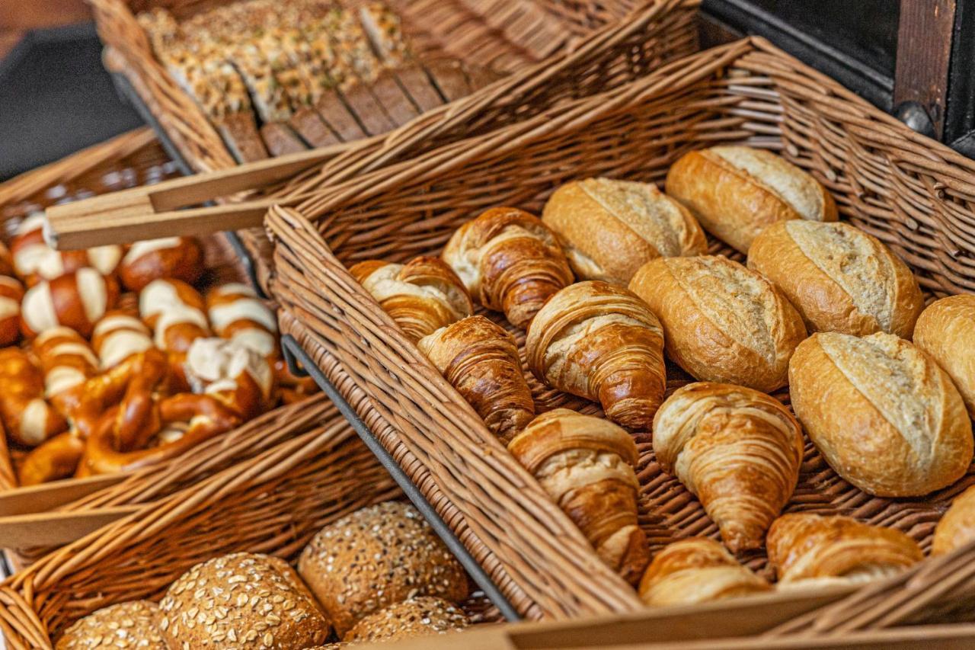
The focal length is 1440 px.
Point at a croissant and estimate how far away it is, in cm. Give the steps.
Position in the image: (590, 481)
Endpoints: (545, 413), (643, 571)
Size in pixels = √((643 - 545)² + (571 - 413)²) = 186 px
Actual size ≈ 10.5 cm
Depth = focal length · actual size / size in pixels = 1440 · 10.5 / 186 = 81.3 cm
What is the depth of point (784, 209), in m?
1.012
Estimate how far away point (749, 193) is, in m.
1.022
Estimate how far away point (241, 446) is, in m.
1.100
